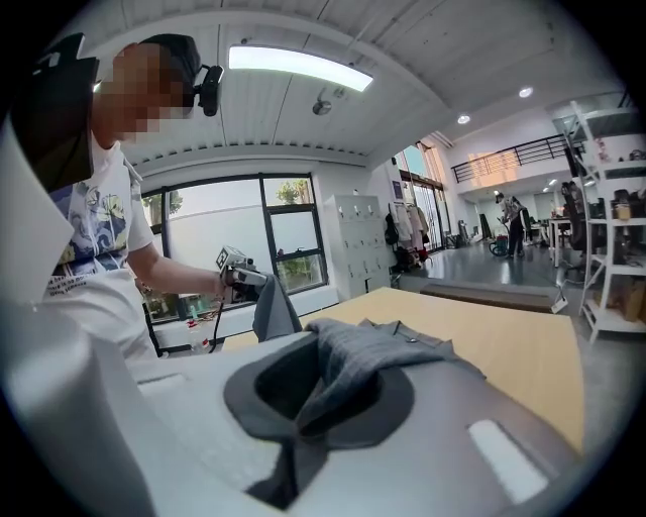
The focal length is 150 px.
The depth of the surface at (302, 171) is 2.6 m.
The surface at (390, 264) is at a depth of 3.2 m.
Of the two, the surface at (238, 306) and the surface at (428, 343), the farther is the surface at (238, 306).
Relative to the camera, the surface at (413, 137) sits at a depth of 1.9 m.
